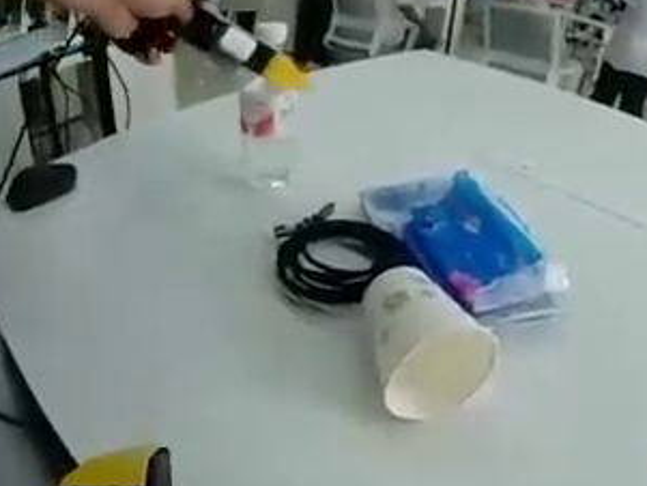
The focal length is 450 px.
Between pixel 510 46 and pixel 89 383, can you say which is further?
pixel 510 46

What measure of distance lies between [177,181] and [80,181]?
141 millimetres

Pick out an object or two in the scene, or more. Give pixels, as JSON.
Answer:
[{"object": "clear bottle", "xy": [267, 134]}]

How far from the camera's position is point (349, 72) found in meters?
0.923

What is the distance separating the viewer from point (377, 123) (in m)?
0.671

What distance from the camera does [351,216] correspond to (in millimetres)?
456

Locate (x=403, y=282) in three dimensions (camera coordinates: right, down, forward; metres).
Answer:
(0.051, 0.026, 0.289)

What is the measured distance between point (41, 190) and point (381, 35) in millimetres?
2755

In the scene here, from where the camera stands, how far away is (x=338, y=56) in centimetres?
308.4

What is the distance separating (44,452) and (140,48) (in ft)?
1.133

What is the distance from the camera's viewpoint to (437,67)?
3.324ft

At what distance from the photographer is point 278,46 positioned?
0.420 meters

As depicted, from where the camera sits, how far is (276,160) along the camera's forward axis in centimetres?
48.7

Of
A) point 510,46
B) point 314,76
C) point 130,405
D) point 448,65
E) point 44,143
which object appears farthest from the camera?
point 510,46

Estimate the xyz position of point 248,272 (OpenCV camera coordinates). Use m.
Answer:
(-0.064, 0.024, 0.383)

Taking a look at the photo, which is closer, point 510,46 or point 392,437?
point 392,437

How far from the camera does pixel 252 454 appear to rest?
244 mm

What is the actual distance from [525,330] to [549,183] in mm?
291
